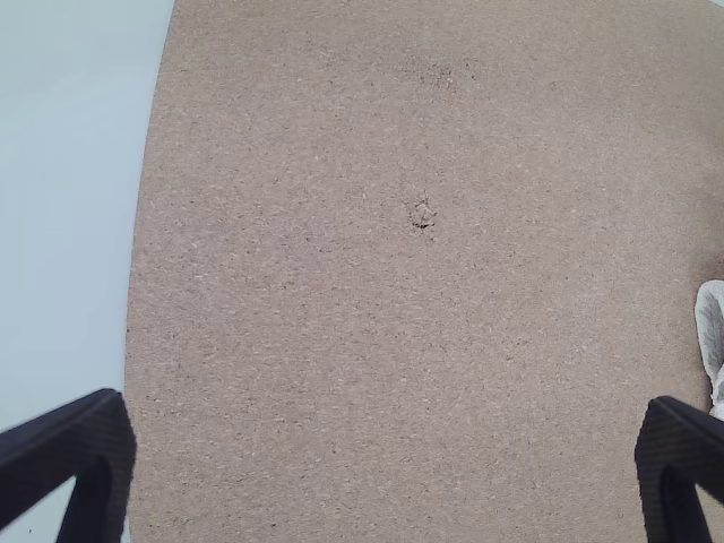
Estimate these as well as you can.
Input: Tell me how far into the scene the spot at (284, 173) sits, measured from the camera.
Output: 25.4cm
Input: Estimate the camera's range to the spot at (293, 148).
Output: 25.7cm
Input: Work out how far the spot at (395, 266) is from the camera's viewpoint.
Output: 25.7cm
Input: 33cm: is the spot at (487, 431) farther than that from the camera? (yes/no)
Output: no
